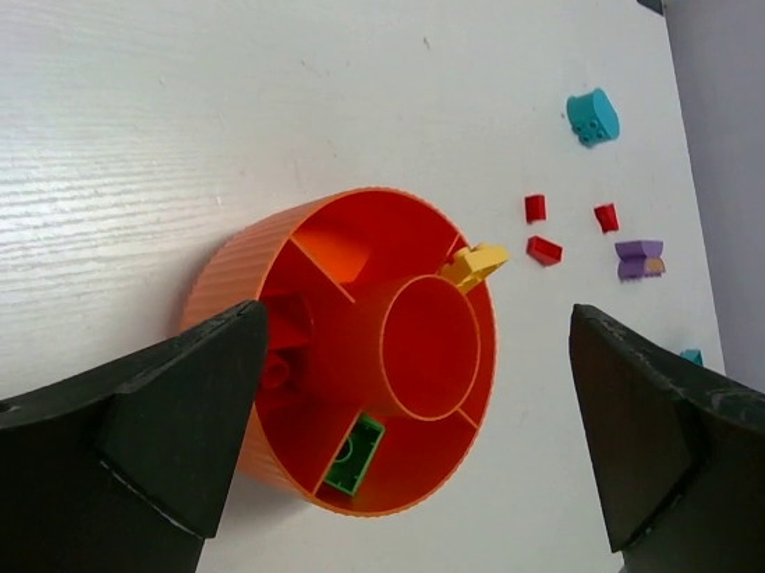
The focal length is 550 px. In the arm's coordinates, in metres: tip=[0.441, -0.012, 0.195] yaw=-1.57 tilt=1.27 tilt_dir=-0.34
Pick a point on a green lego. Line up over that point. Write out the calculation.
Green lego: pixel (350, 456)
Where the gripper would land: (165, 342)
Gap right in the picture ≈ 0.061 m
Gap up in the picture ≈ -0.052 m
Picture right, in the arm's axes = (cos(yaw), sin(yaw)) = (cos(-1.57), sin(-1.57)) = (0.001, -1.000)
Picture up, in the arm's axes = (-sin(yaw), cos(yaw)) = (1.000, 0.001)
Move = gap right * picture right + gap up * picture up = 0.061 * (0.001, -1.000) + (-0.052) * (1.000, 0.001) = (-0.052, -0.061) m
Target = tip + move = (0.441, -0.012) + (-0.052, -0.061) = (0.389, -0.073) m
Length of the move = sqrt((-0.052)^2 + (-0.061)^2) = 0.080 m
Lined up already (within 0.02 m)? 0.080 >= 0.02, so no
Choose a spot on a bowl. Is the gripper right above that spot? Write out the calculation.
Bowl: pixel (230, 283)
Where the gripper would land: (165, 342)
Gap right in the picture ≈ -0.004 m
Gap up in the picture ≈ 0.020 m
Picture right, in the arm's axes = (cos(yaw), sin(yaw)) = (cos(-1.57), sin(-1.57)) = (0.001, -1.000)
Picture up, in the arm's axes = (-sin(yaw), cos(yaw)) = (1.000, 0.001)
Move = gap right * picture right + gap up * picture up = -0.004 * (0.001, -1.000) + 0.020 * (1.000, 0.001) = (0.020, 0.004) m
Target = tip + move = (0.441, -0.012) + (0.020, 0.004) = (0.461, -0.008) m
Length of the move = sqrt(0.020^2 + 0.004^2) = 0.02040 m
Lined up (within 0.02 m)? 0.02040 >= 0.02, so no
